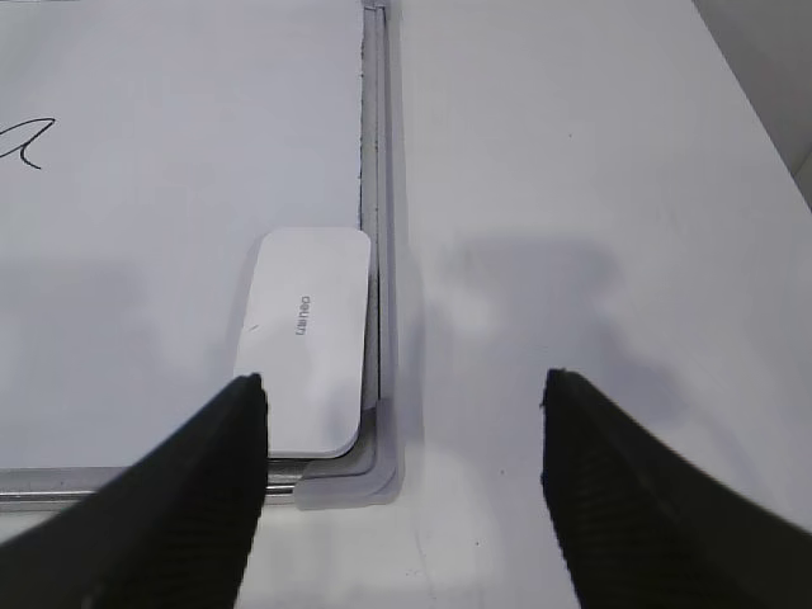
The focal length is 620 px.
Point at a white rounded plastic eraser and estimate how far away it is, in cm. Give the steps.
Position in the image: (306, 311)
Opposite edges: (240, 338), (363, 345)
Span in the image = √((363 − 240)² + (345 − 338)²) = 123 px
Physical span ≈ 6.2 cm
Depth = focal length × physical span / span in the image = 620 × 6.2 / 123 = 31.3 cm
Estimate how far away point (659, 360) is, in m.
0.36
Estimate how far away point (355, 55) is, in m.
0.51
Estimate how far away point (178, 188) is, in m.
0.42
